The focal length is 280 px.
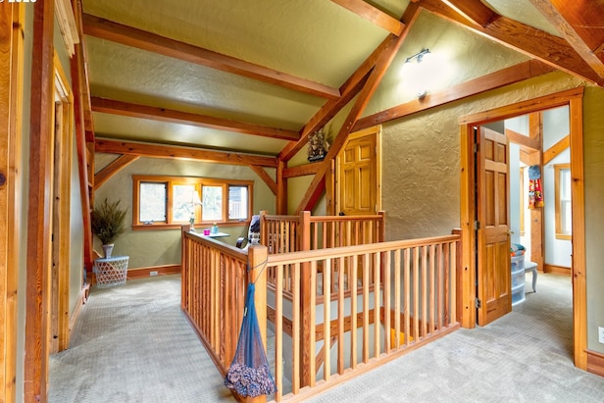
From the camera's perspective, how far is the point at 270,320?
11.4ft

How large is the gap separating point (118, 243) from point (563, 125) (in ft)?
27.4

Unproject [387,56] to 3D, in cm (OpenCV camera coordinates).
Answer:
(111, -187, 362)

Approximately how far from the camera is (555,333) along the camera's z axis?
2645 mm

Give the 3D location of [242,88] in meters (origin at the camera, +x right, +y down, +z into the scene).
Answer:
(-0.91, -1.73, 4.35)

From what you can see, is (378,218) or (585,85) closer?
(585,85)

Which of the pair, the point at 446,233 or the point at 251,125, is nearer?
the point at 446,233

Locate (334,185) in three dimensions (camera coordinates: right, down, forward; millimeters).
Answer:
(544, -260, 4646)

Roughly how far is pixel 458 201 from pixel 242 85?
3361 mm

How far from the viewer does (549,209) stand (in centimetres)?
538

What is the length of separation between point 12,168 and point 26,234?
380 millimetres

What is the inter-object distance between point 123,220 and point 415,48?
17.2ft

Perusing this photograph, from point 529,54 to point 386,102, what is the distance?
2102 millimetres

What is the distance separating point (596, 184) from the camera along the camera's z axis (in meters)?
2.08

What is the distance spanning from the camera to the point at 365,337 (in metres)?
2.08

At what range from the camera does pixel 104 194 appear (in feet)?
16.2

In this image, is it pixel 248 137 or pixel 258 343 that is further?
pixel 248 137

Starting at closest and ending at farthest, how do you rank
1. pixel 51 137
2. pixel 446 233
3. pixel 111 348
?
pixel 51 137
pixel 111 348
pixel 446 233

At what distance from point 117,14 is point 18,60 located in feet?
7.50

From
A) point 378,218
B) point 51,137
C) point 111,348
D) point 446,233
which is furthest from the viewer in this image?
point 378,218

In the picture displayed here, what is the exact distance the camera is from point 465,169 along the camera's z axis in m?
2.87

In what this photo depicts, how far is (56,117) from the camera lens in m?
2.36

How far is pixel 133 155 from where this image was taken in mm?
5056
